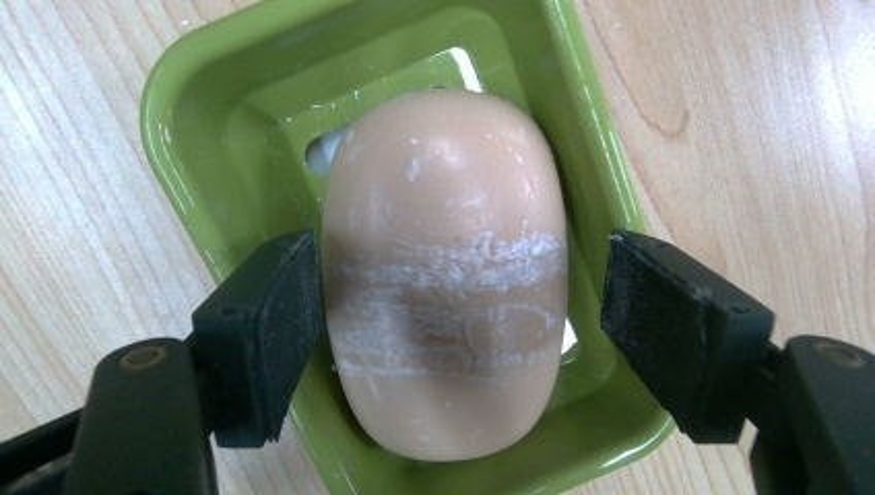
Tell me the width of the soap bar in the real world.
approx. 1.9 inches
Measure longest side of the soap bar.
approx. 3.2 inches
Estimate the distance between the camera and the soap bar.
approx. 3.2 inches
